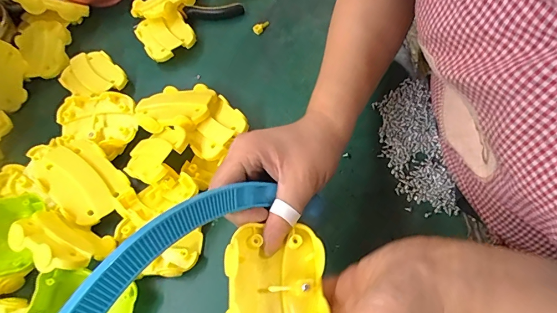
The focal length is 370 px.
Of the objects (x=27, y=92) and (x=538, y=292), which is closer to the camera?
(x=538, y=292)

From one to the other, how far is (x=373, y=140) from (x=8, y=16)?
529 mm

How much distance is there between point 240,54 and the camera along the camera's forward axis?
496 mm

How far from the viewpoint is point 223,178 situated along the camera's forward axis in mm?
252

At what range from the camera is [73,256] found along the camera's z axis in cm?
34.2

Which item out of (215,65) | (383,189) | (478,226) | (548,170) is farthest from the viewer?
(215,65)

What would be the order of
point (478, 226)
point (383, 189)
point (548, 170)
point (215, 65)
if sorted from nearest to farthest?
point (548, 170) → point (478, 226) → point (383, 189) → point (215, 65)

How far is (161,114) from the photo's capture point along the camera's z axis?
422mm

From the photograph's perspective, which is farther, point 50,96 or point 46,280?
point 50,96

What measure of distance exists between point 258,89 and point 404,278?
1.011 ft

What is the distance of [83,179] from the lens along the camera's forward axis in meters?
0.402

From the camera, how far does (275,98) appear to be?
0.441 m

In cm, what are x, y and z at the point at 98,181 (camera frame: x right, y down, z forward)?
(-17.8, 2.5, 40.4)

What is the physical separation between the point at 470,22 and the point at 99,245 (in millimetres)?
378

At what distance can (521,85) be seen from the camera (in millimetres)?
174

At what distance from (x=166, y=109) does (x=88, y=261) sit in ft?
0.547

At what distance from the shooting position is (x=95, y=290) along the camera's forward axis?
7.43 inches

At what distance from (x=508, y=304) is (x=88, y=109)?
44.8cm

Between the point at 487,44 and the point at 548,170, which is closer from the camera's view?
the point at 548,170

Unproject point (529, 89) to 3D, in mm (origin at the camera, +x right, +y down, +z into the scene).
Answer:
(126, -34, 170)

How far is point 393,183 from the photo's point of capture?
1.185 ft

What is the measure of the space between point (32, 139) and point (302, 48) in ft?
1.125

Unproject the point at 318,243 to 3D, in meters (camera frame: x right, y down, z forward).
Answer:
(0.029, 0.060, 0.255)
